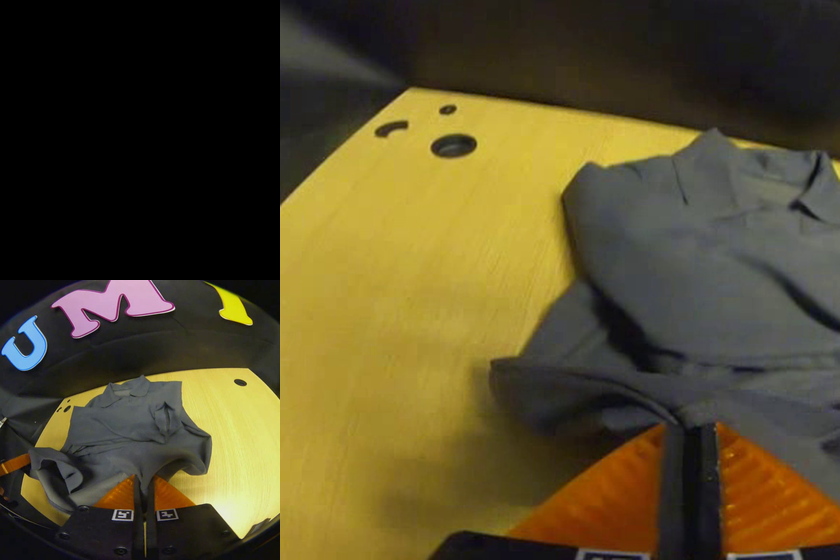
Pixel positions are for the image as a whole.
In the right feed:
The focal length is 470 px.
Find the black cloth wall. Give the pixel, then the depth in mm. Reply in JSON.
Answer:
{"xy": [637, 15], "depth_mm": 405}

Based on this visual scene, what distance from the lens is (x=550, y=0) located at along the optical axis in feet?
1.350

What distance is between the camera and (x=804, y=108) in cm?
45.9

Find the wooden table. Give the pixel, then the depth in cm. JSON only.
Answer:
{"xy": [348, 332], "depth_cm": 32.9}

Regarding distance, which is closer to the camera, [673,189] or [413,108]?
[673,189]

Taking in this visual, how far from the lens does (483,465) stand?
266mm

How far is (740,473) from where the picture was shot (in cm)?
10.6

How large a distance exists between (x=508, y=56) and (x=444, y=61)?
9.4 cm

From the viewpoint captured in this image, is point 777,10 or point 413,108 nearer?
point 777,10

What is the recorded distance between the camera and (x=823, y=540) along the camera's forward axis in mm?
71

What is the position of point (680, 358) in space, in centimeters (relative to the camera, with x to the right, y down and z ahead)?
(7.4, 5.8, 28.5)

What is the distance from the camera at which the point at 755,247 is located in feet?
1.126

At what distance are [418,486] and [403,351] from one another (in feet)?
0.364

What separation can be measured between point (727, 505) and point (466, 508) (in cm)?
20.4

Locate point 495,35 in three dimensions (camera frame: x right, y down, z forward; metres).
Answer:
(-0.096, -0.318, 0.476)

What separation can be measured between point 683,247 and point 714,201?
0.162m

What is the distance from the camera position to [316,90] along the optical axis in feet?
1.827

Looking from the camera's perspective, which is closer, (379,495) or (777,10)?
(379,495)

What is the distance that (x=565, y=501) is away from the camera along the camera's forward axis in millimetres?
101
